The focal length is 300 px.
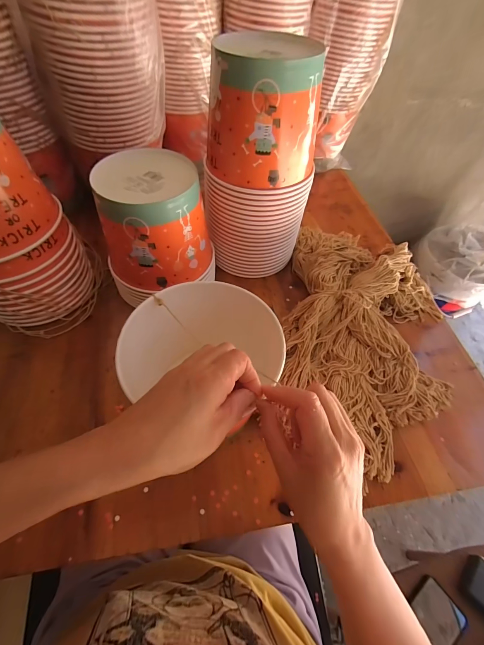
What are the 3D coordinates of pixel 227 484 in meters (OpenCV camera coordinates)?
(-0.017, 0.189, 0.347)

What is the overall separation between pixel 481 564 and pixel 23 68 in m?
1.10

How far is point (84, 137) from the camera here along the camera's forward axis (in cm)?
48.4

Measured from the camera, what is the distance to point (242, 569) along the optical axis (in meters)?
0.40

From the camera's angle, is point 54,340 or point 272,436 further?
point 54,340

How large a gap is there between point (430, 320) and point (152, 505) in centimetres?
48.7

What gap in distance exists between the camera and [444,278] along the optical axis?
1.06 metres

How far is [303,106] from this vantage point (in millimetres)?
347

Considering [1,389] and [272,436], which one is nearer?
[272,436]

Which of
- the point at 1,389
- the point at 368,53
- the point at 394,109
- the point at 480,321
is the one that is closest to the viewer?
the point at 1,389

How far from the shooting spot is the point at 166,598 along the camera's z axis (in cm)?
31.3

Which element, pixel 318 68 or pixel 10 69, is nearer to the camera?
pixel 318 68

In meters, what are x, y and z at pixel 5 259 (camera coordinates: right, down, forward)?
(-0.283, -0.075, 0.358)

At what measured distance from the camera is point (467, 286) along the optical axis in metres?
1.03

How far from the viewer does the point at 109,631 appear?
23.8 cm

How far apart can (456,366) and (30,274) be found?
617 millimetres

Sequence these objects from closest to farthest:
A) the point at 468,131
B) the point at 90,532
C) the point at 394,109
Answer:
the point at 90,532, the point at 394,109, the point at 468,131

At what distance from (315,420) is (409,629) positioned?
18.8cm

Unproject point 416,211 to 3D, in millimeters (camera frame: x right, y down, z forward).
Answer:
(681, -431, 1163)

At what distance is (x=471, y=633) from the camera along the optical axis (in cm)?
49.3

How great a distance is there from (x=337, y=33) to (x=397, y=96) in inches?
14.06

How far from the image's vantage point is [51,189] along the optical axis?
1.769 feet

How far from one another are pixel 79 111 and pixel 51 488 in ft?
1.70
